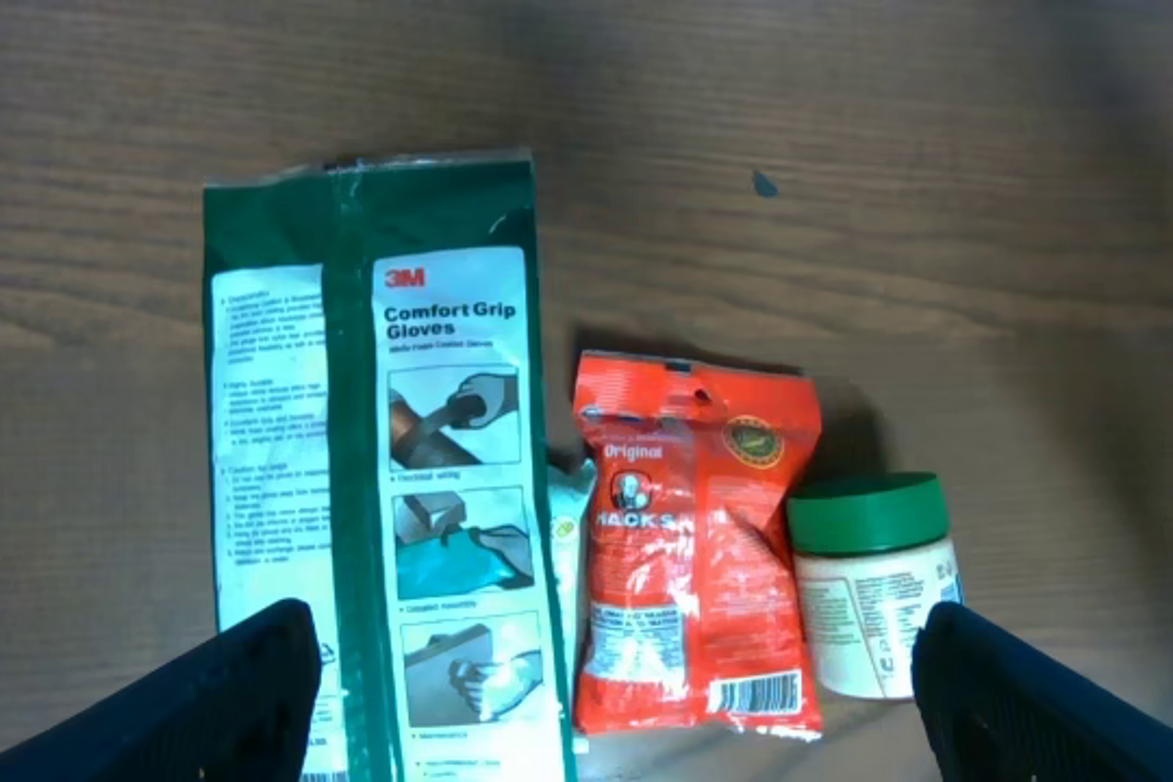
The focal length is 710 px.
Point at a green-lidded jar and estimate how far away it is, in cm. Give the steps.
Position in the image: (869, 522)
Edge pixels: (802, 599), (959, 575)
Size in the image = √((959 − 802)² + (599 − 575)²) = 159 px
Real size ≈ 6.4 cm
Distance from the camera = focal length × real size ÷ size in the image = 710 × 6.4 ÷ 159 = 28.6 cm
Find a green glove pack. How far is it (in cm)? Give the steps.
Position in the image: (372, 257)
Edge pixels: (213, 488), (544, 464)
Size in the image = √((544 − 213)² + (488 − 464)²) = 332 px
Real size ≈ 13.1 cm
Distance from the camera = focal length × real size ÷ size in the image = 710 × 13.1 ÷ 332 = 28.0 cm
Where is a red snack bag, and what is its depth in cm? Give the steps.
Position in the image: (700, 431)
Edge pixels: (697, 363), (697, 722)
Size in the image = 722 − 363 = 359 px
Real size ≈ 15.3 cm
Distance from the camera = focal length × real size ÷ size in the image = 710 × 15.3 ÷ 359 = 30.3 cm
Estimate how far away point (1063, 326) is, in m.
0.382
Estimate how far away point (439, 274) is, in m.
0.280
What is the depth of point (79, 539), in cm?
27.6
